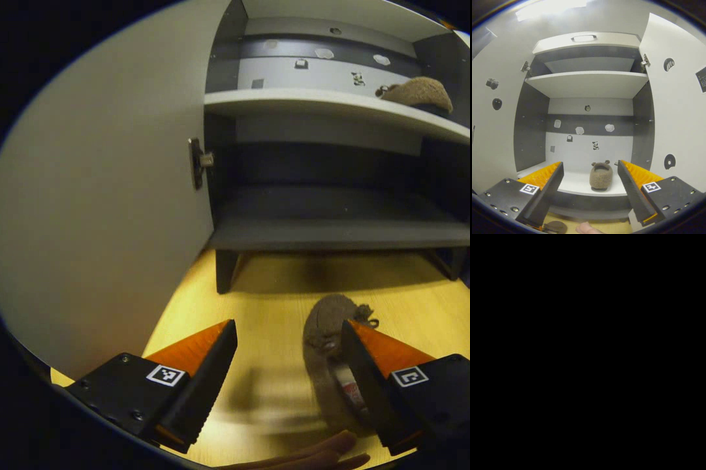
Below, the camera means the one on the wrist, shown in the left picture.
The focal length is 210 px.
Input: How far is the shoe cabinet near (x=342, y=232) from me, looking through this camera?
A: 50.6 cm
B: 95.9 cm
C: 26.7 cm
Output: C
Input: If I'm looking through this camera, how far away is the spot at pixel (x=318, y=291)?
A: 58.6 cm
B: 17.1 cm
C: 31.7 cm
Output: C
Input: From where the camera sits, does the spot at pixel (x=283, y=372) lie nearer than the spot at pixel (x=324, y=212)?
A: Yes
B: No
Output: A
